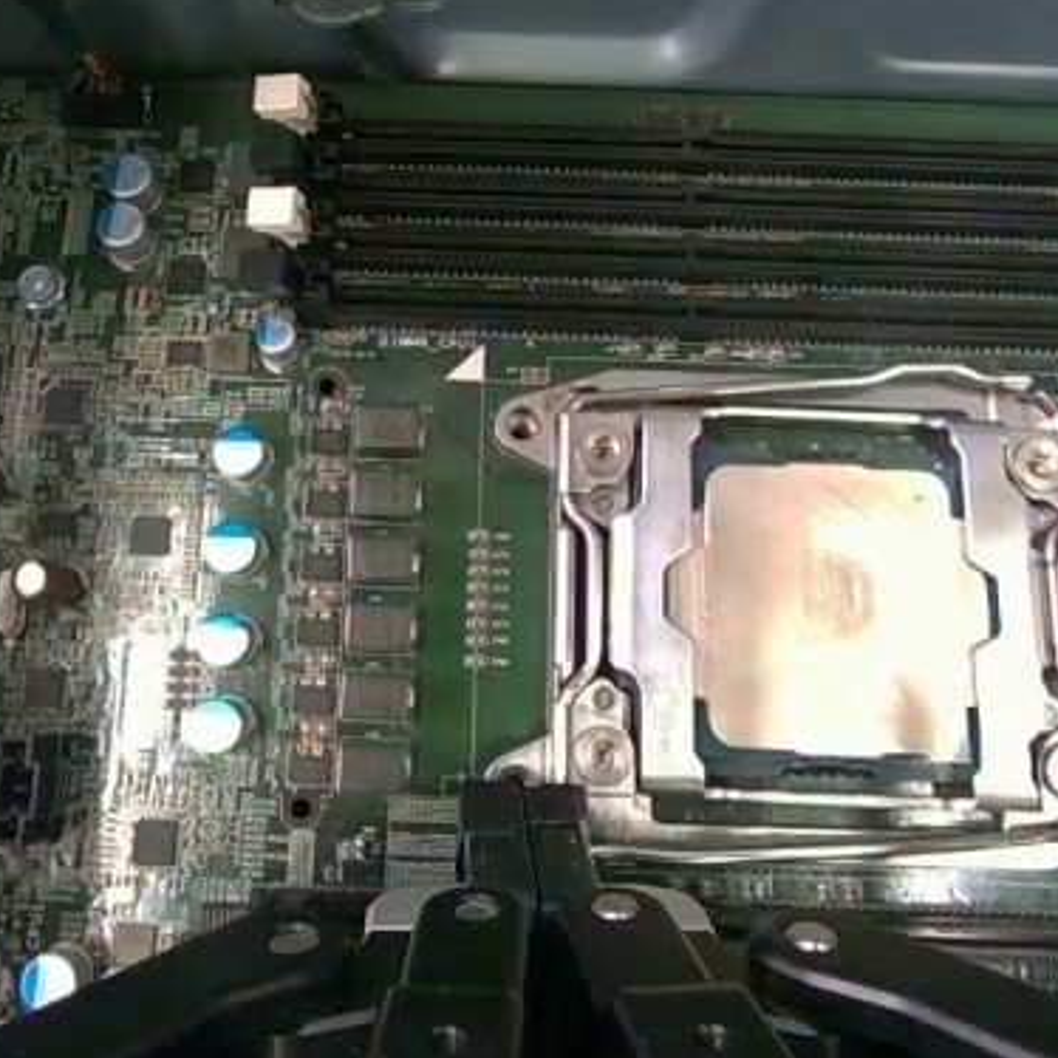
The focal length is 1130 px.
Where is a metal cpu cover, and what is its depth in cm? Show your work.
Position in the image: (799, 623)
Edge pixels: (829, 859), (833, 381)
Span in the image = √((833 − 829)² + (859 − 381)²) = 478 px
Physical span ≈ 7.4 cm
Distance from the camera = focal length × physical span / span in the image = 1130 × 7.4 / 478 = 17.5 cm
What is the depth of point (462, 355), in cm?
18.7
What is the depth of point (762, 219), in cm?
19.0
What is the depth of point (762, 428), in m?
0.181
